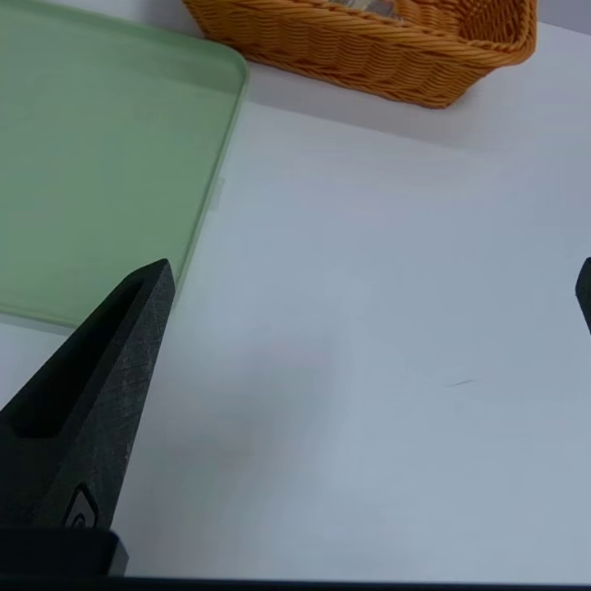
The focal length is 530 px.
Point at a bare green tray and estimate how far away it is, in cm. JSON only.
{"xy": [15, 121], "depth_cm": 38.4}
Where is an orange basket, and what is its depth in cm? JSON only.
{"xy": [412, 60], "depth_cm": 39.9}
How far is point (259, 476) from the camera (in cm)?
30.6
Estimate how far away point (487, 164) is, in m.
0.44
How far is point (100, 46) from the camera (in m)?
0.43
